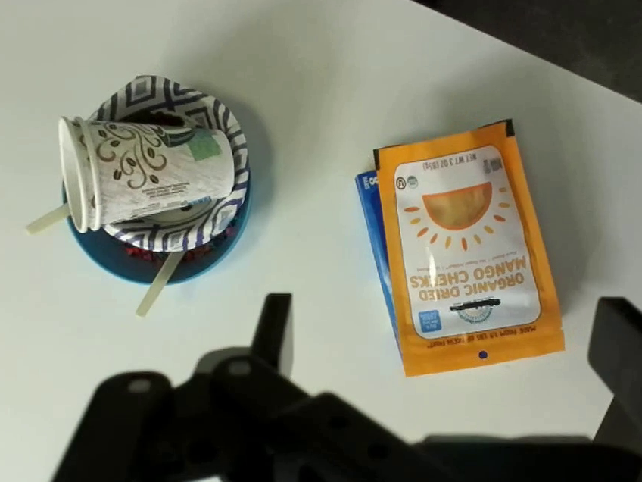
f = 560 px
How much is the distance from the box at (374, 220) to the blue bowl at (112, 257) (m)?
0.242m

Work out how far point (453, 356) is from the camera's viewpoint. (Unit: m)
0.506m

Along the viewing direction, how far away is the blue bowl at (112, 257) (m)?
0.509m

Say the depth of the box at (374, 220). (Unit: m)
0.523m

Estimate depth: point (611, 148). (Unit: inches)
21.7in

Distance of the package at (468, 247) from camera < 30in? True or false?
True

